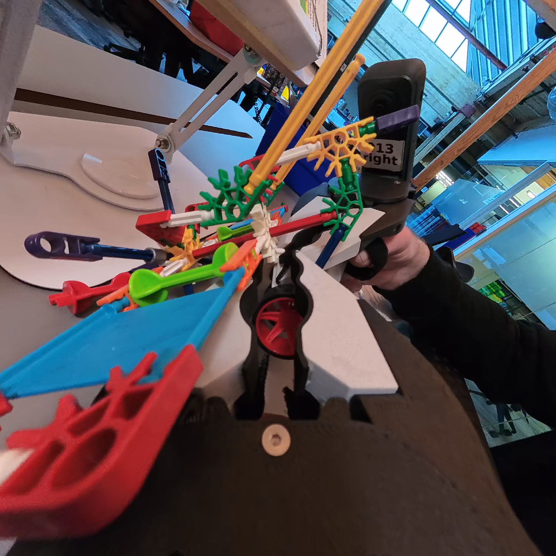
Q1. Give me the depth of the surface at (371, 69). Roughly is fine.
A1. around 0.2 meters

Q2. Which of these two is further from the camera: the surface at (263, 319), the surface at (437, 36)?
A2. the surface at (437, 36)

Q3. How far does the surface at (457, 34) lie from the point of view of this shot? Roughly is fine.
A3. around 4.7 meters

